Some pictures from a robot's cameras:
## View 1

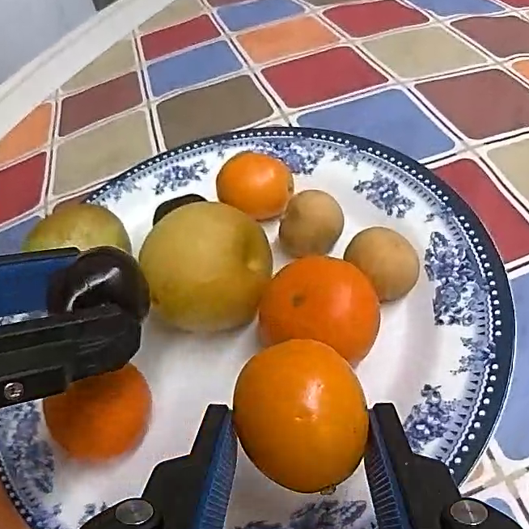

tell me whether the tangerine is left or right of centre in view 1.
left
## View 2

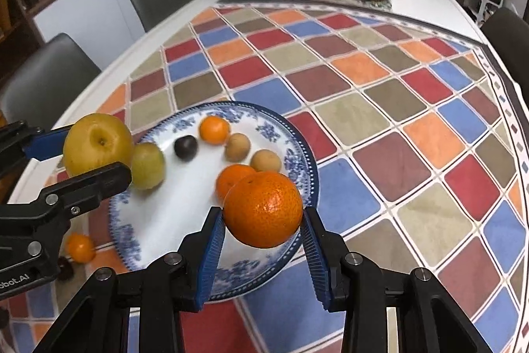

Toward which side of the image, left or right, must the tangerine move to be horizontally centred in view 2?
right
